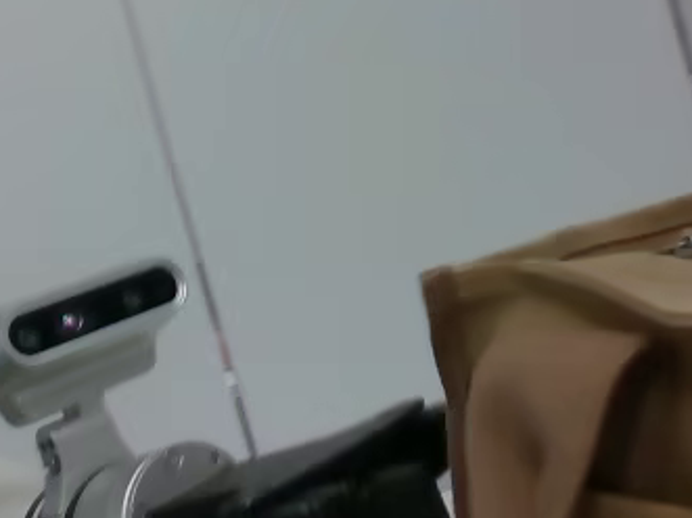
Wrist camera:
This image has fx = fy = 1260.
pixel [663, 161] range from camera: 0.952 m
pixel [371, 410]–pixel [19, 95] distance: 0.329 m
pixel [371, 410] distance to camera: 0.911 m
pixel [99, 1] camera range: 0.852 m
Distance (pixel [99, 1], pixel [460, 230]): 0.304 m
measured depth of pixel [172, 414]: 0.883 m
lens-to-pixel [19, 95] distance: 0.843 m
